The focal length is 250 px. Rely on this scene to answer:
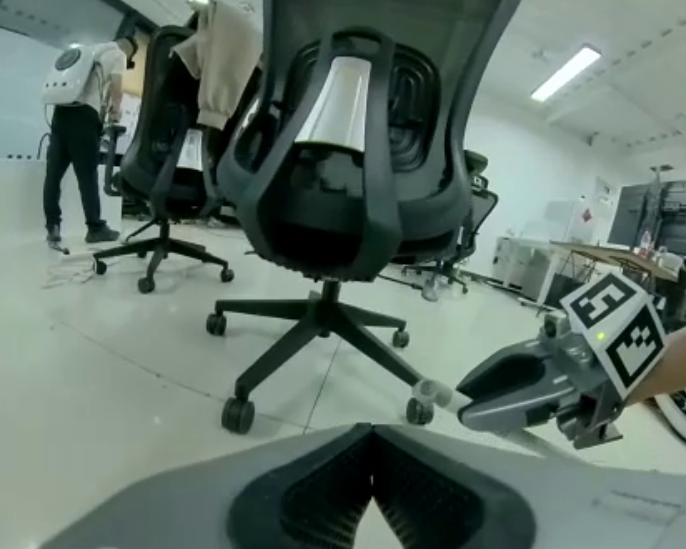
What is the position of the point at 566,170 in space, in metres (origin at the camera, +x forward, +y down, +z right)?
(2.760, -1.617, 3.180)

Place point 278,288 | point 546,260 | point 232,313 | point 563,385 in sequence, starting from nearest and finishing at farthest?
point 563,385 → point 232,313 → point 278,288 → point 546,260

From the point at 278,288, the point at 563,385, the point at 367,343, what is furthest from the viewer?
the point at 278,288

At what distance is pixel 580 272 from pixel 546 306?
1.982 feet

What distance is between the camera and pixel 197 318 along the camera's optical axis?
769mm

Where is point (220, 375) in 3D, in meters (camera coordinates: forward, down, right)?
(0.537, 0.231, -0.293)

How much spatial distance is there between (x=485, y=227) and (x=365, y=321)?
3.147m

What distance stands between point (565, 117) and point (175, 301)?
4836 mm

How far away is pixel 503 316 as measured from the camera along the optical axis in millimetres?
1727

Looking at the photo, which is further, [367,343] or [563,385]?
[367,343]

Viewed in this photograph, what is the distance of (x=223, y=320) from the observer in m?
0.717

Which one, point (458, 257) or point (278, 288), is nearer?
point (278, 288)

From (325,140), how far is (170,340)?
645 mm

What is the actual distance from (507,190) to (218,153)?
3485 mm

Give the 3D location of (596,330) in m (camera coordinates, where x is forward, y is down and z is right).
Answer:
(0.139, 0.039, 0.199)

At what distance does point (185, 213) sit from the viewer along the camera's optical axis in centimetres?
93.4

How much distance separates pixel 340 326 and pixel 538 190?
12.490 feet

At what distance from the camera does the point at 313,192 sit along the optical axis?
0.373 m

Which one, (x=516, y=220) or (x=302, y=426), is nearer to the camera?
(x=302, y=426)

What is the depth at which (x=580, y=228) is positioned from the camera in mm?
2434

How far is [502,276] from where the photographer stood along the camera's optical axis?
3255mm

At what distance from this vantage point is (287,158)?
358mm

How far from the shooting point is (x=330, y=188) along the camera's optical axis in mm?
381
